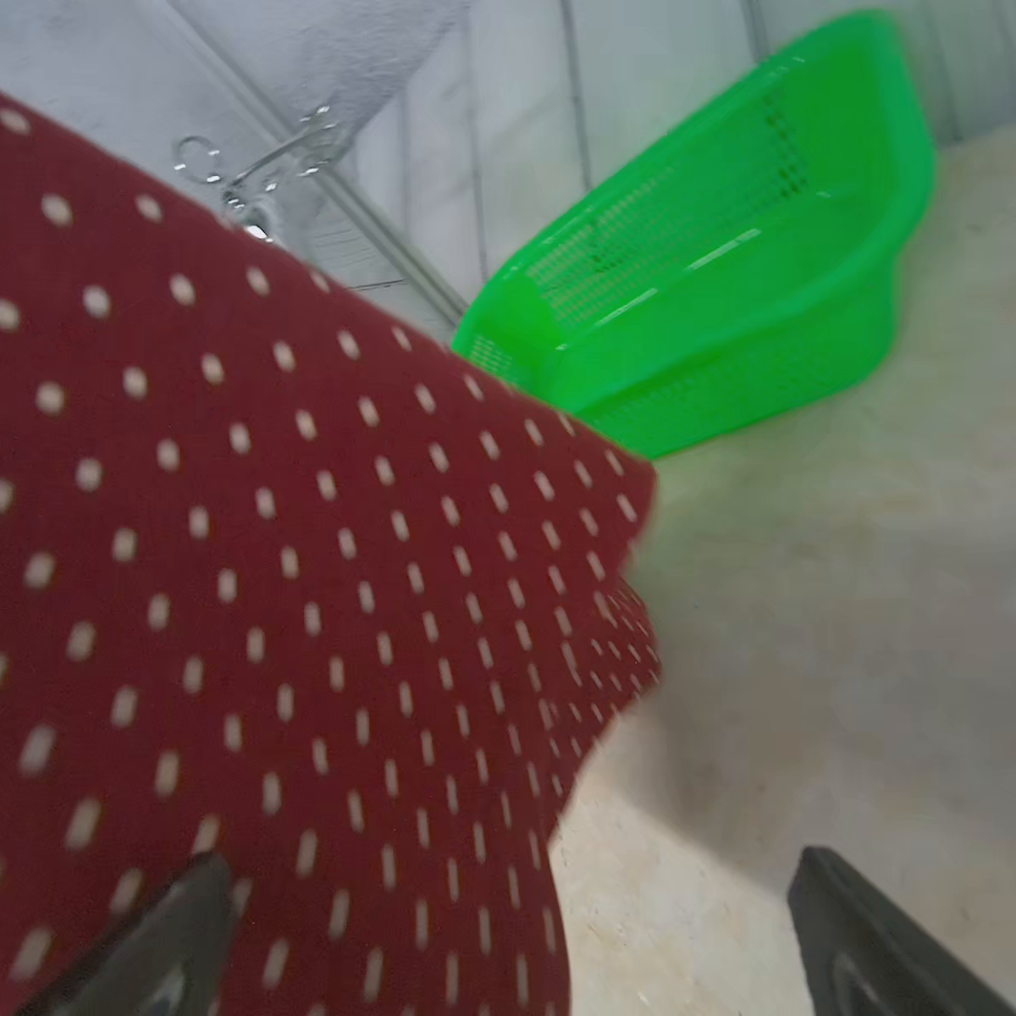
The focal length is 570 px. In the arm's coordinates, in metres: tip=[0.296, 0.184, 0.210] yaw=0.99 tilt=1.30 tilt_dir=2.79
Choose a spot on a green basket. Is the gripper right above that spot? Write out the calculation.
Green basket: at (730, 289)
Where the gripper would land: (869, 984)
Offset right in the image ~ 0.058 m (as if seen from straight overhead; perspective puts the point's pixel left of the landing spot)
Offset up in the image ~ 0.389 m
Image right, in the arm's axes = (cos(yaw), sin(yaw)) = (cos(0.99), sin(0.99)) = (0.549, 0.836)
Image up, in the arm's axes = (-sin(yaw), cos(yaw)) = (-0.836, 0.549)
Move = offset right * image right + offset up * image up = 0.058 * (0.549, 0.836) + 0.389 * (-0.836, 0.549) = (-0.293, 0.262) m
Target = tip + move = (0.296, 0.184) + (-0.293, 0.262) = (0.003, 0.446) m
Length of the move = sqrt((-0.293)**2 + 0.262**2) = 0.393 m
Lined up (within 0.02 m)? 0.393 >= 0.02, so no
